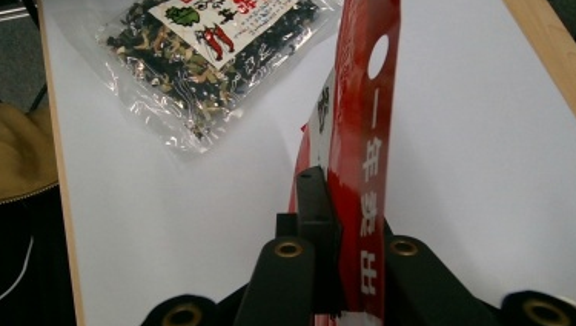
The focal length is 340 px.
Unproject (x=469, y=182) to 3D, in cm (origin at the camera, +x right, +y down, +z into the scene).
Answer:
(17.5, 1.9, 31.6)

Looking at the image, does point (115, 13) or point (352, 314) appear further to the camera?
point (115, 13)

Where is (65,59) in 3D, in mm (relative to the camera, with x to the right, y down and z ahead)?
(-233, -109, 357)

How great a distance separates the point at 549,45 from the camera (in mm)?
384

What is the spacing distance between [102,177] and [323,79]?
236 millimetres

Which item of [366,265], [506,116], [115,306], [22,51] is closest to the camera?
[366,265]

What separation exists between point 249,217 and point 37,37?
1.322m

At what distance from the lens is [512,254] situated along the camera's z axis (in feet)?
0.965

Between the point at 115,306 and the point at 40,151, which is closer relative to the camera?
the point at 115,306

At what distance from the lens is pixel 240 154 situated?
1.056ft

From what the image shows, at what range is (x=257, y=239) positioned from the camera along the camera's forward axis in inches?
11.69

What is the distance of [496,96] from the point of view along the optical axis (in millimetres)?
346

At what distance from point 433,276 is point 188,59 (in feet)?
1.042

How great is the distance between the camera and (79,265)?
29.2 cm

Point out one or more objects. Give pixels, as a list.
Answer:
- packet (364, 171)

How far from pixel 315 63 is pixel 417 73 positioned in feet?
0.356

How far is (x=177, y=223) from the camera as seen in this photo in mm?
301

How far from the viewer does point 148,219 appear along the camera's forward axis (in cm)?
30.3
